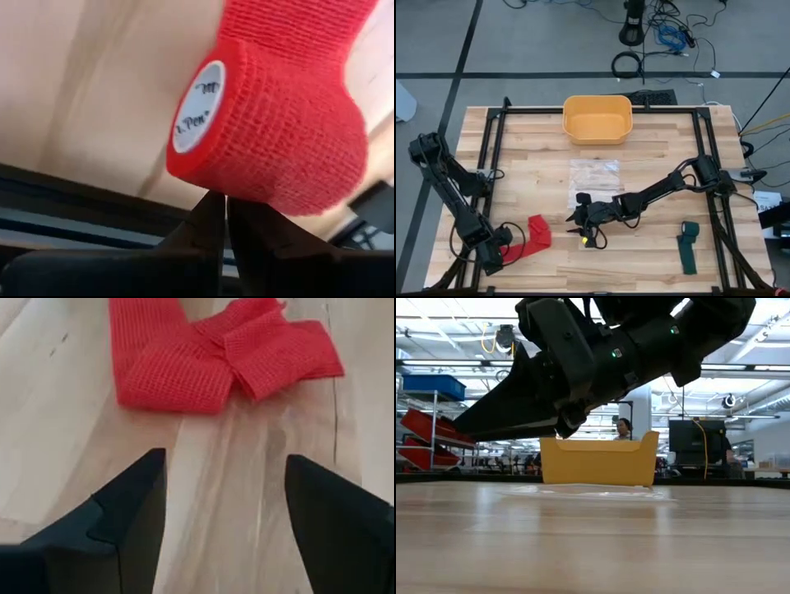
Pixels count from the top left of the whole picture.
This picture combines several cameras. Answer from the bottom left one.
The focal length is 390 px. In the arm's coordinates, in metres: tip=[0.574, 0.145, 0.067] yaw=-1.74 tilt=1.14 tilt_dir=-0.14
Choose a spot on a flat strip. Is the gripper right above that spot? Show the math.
Flat strip: pixel (150, 316)
Going straight down, the gripper lands at: (229, 554)
Gap right in the image ≈ -0.042 m
Gap up in the image ≈ 0.148 m
Image right, in the arm's axes = (cos(yaw), sin(yaw)) = (cos(-1.74), sin(-1.74)) = (-0.168, -0.986)
Image up, in the arm's axes = (-sin(yaw), cos(yaw)) = (0.986, -0.168)
Move = gap right * image right + gap up * image up = -0.042 * (-0.168, -0.986) + 0.148 * (0.986, -0.168) = (0.153, 0.017) m
New position = tip + move = (0.574, 0.145) + (0.153, 0.017) = (0.727, 0.162) m
Length of the move = sqrt(0.153^2 + 0.017^2) = 0.154 m
Lined up (within 0.02 m)? 0.154 >= 0.02, so no
